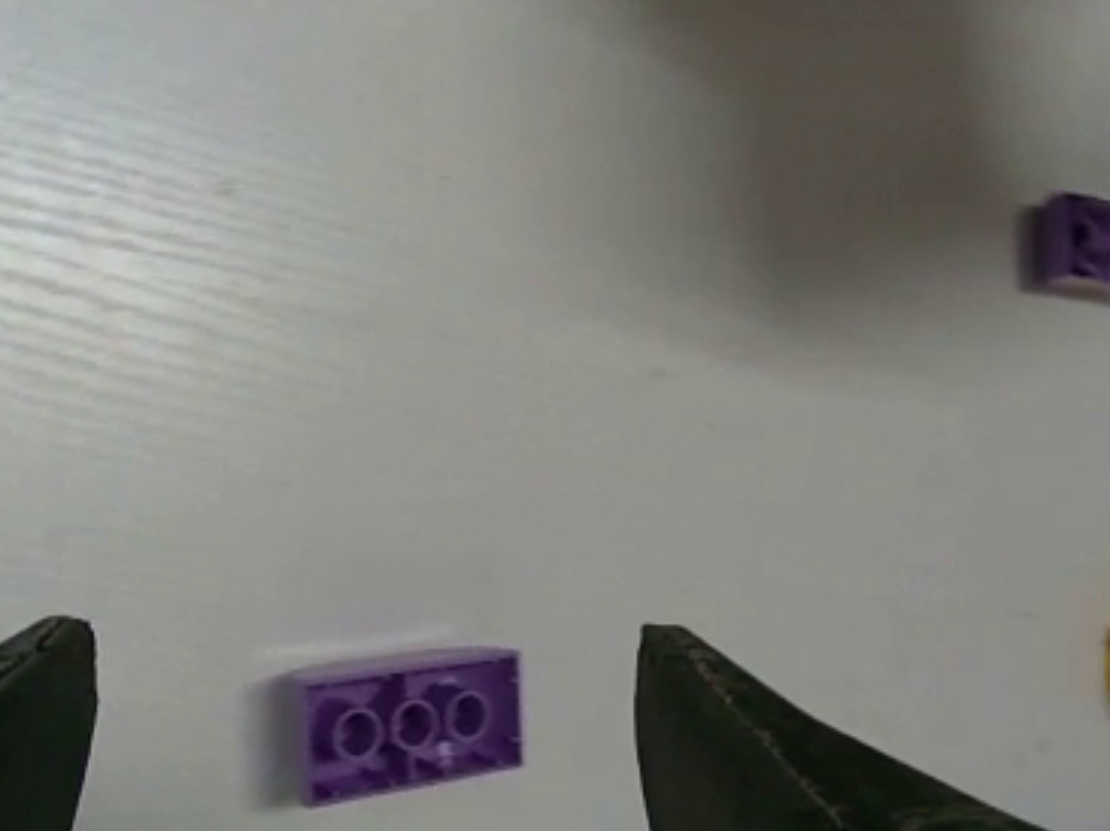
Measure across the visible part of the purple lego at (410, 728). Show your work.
Actual size ~ 3.3 cm
Endpoints: (401, 659), (418, 782)
Size in pixels = sqrt((418 - 401)**2 + (782 - 659)**2) = 124 px
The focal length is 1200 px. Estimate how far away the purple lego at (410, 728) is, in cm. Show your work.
Depth = focal length * actual size / size in pixels = 1200 * 3.3 / 124 = 31.9 cm
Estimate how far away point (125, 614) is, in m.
0.290
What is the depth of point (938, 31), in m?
0.425
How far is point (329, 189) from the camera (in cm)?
31.3
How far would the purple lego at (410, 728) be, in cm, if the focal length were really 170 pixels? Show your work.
Depth = focal length * actual size / size in pixels = 170 * 3.3 / 124 = 4.5 cm
